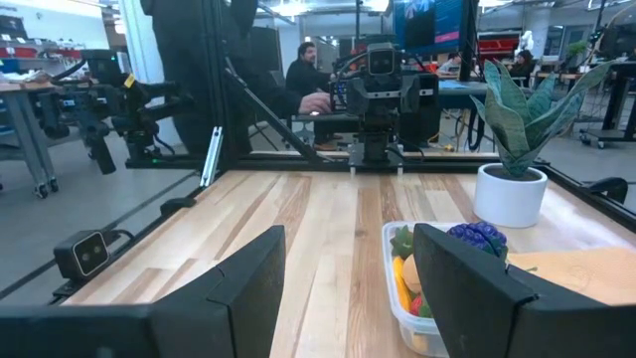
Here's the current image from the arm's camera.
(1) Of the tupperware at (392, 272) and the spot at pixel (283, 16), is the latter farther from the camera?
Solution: Yes.
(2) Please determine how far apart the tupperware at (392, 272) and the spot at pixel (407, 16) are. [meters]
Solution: Approx. 1.30 m.
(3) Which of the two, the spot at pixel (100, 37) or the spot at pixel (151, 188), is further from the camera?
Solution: The spot at pixel (100, 37).
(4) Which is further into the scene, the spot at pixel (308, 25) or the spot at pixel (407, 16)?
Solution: The spot at pixel (308, 25).
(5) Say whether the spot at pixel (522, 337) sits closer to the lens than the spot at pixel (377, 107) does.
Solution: Yes.
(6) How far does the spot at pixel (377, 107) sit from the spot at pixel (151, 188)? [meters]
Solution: Approx. 3.11 m.
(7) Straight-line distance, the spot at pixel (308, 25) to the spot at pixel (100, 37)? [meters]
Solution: Approx. 2.81 m.
